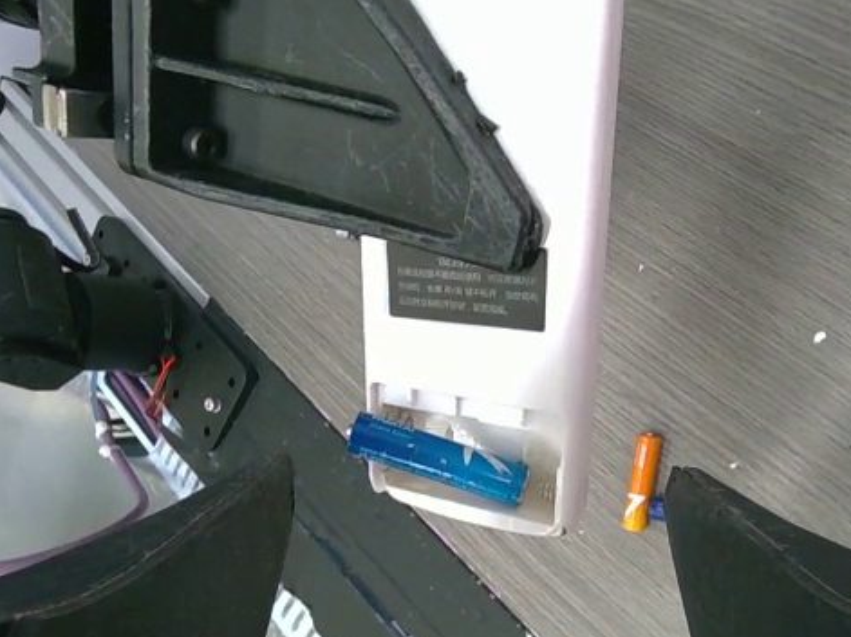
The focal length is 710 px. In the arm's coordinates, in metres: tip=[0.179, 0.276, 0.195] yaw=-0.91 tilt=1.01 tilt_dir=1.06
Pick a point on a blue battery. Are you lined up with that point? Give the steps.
Blue battery: pixel (385, 443)
Where the gripper would land if it went straight down: (498, 471)
Gap right in the image ≈ -0.024 m
Gap up in the image ≈ 0.006 m
Image right, in the arm's axes = (cos(yaw), sin(yaw)) = (cos(-0.91), sin(-0.91)) = (0.614, -0.790)
Image up, in the arm's axes = (-sin(yaw), cos(yaw)) = (0.790, 0.614)
Move = gap right × image right + gap up × image up = -0.024 × (0.614, -0.790) + 0.006 × (0.790, 0.614) = (-0.010, 0.023) m
Goal = tip + move = (0.179, 0.276) + (-0.010, 0.023) = (0.169, 0.299) m
Length of the move = √((-0.010)² + 0.023²) = 0.025 m
Lined up (within 0.02 m)? 0.025 ≥ 0.02, so no
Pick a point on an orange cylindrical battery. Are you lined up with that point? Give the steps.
Orange cylindrical battery: pixel (642, 480)
Where the gripper would land if it went straight down: (498, 471)
Gap right in the image ≈ -0.025 m, after correcting for the viewing angle (in raw pixels, the point is right of the landing spot)
Gap up in the image ≈ -0.017 m
Image right, in the arm's axes = (cos(yaw), sin(yaw)) = (cos(-0.91), sin(-0.91)) = (0.614, -0.790)
Image up, in the arm's axes = (-sin(yaw), cos(yaw)) = (0.790, 0.614)
Move = gap right × image right + gap up × image up = -0.025 × (0.614, -0.790) + (-0.017) × (0.790, 0.614) = (-0.029, 0.009) m
Goal = tip + move = (0.179, 0.276) + (-0.029, 0.009) = (0.150, 0.285) m
Length of the move = √((-0.029)² + 0.009²) = 0.030 m
Lined up (within 0.02 m)? 0.030 ≥ 0.02, so no
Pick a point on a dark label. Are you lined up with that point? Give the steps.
Dark label: pixel (429, 286)
Where the gripper would land if it went straight down: (498, 471)
Gap right in the image ≈ -0.009 m
Gap up in the image ≈ 0.040 m
Image right, in the arm's axes = (cos(yaw), sin(yaw)) = (cos(-0.91), sin(-0.91)) = (0.614, -0.790)
Image up, in the arm's axes = (-sin(yaw), cos(yaw)) = (0.790, 0.614)
Move = gap right × image right + gap up × image up = -0.009 × (0.614, -0.790) + 0.040 × (0.790, 0.614) = (0.026, 0.032) m
Goal = tip + move = (0.179, 0.276) + (0.026, 0.032) = (0.205, 0.308) m
Length of the move = √(0.026² + 0.032²) = 0.041 m
Lined up (within 0.02 m)? 0.041 ≥ 0.02, so no
